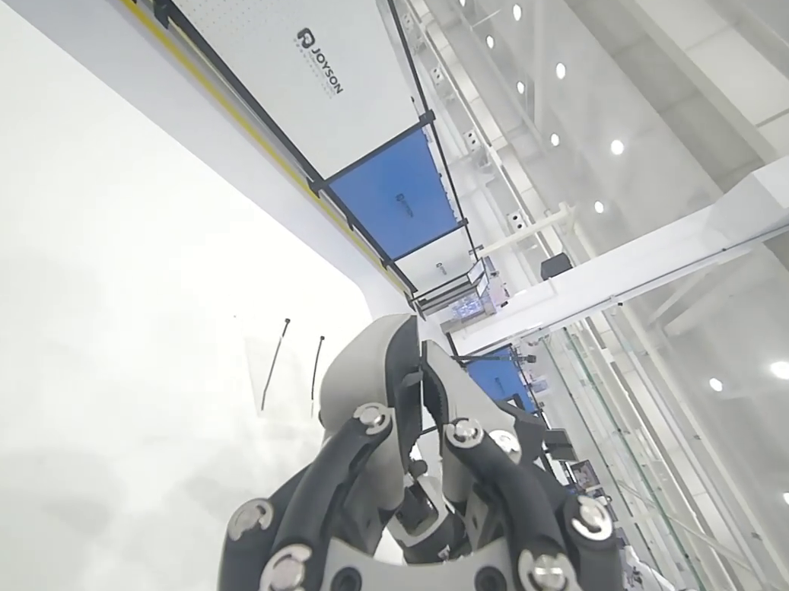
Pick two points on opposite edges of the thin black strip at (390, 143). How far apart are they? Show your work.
Physical size ≈ 80.0 cm
Endpoints: (331, 183), (433, 115)
Apparent size = sqrt((433 - 331)^2 + (183 - 115)^2) = 123 px
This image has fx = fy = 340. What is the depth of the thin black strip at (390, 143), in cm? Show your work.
Depth = focal length * physical size / apparent size = 340 * 80.0 / 123 = 221.1 cm
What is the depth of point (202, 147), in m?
1.507
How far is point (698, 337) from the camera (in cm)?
344.8
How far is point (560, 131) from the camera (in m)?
3.995
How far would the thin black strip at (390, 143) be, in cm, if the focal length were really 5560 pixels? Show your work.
Depth = focal length * physical size / apparent size = 5560 * 80.0 / 123 = 3616.3 cm
